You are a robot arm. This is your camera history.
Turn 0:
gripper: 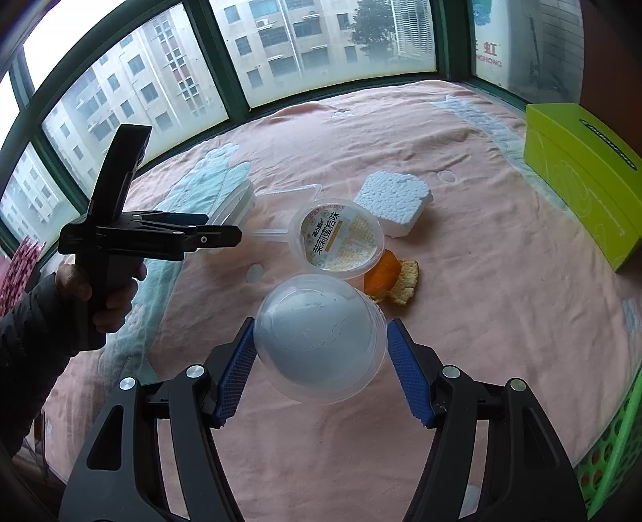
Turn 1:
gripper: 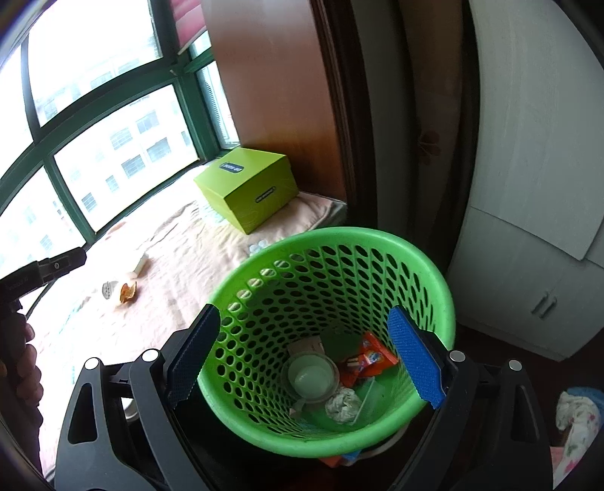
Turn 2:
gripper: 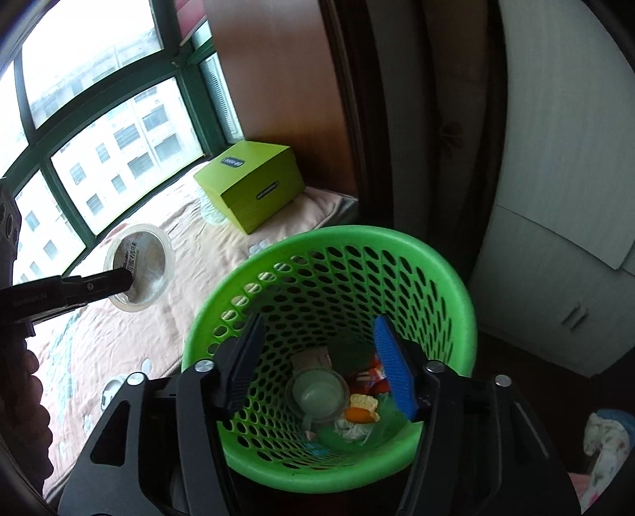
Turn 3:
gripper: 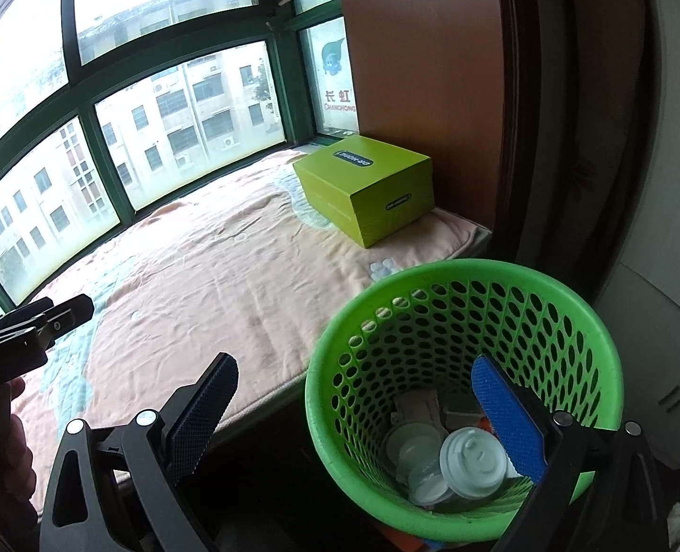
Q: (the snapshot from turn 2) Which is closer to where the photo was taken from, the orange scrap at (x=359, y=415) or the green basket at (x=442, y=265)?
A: green basket
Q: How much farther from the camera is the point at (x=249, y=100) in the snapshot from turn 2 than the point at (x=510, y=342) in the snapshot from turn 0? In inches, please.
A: 10.4
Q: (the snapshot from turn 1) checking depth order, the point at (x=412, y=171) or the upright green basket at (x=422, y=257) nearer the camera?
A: upright green basket at (x=422, y=257)
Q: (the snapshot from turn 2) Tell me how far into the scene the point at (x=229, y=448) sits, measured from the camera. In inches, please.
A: 5.0
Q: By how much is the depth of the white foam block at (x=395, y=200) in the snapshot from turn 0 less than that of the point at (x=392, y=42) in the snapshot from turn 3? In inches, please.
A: 5.0
